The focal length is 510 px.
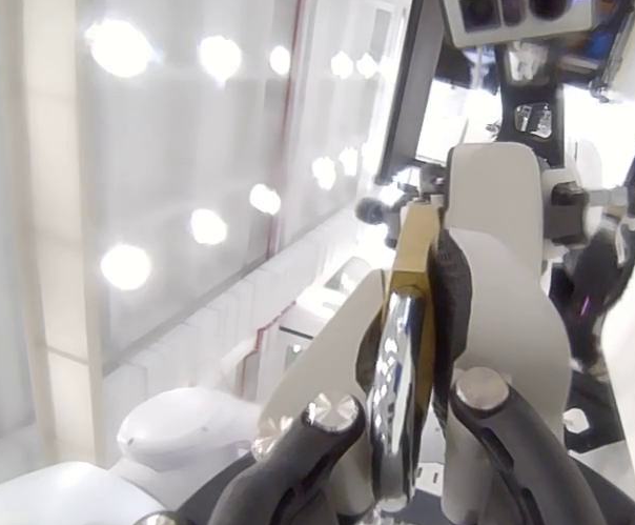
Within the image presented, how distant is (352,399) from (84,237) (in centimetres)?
427.1

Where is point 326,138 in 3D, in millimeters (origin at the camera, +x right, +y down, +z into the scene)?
(121, -1486, 6340)

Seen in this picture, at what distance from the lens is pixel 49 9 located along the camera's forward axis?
3621mm

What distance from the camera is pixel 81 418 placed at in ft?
14.613

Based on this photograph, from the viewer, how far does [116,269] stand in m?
4.643

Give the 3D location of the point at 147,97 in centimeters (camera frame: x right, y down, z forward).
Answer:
(-133.1, -130.5, 442.5)

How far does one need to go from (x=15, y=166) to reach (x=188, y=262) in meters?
1.831

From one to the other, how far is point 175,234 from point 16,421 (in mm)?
1967

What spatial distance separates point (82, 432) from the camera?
4.490 metres

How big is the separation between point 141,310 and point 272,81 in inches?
105.14

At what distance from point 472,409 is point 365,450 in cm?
2.1

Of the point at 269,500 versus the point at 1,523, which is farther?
the point at 1,523

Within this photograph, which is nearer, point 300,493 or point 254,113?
point 300,493

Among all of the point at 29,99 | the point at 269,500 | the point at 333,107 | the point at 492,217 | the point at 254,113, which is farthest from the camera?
the point at 333,107

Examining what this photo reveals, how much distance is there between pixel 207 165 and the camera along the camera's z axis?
17.001ft

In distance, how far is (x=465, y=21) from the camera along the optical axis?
0.712 ft

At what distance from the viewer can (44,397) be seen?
4.443 meters

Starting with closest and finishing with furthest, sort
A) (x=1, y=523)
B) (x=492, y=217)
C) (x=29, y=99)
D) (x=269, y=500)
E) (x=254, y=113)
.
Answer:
(x=269, y=500) < (x=492, y=217) < (x=1, y=523) < (x=29, y=99) < (x=254, y=113)

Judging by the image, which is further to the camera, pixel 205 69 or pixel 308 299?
pixel 308 299

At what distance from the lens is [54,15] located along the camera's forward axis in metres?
3.628

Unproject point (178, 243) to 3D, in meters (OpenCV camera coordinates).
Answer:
(-1.290, -0.159, 5.171)

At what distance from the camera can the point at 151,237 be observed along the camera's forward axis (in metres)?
4.871

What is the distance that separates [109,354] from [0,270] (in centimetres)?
121.3
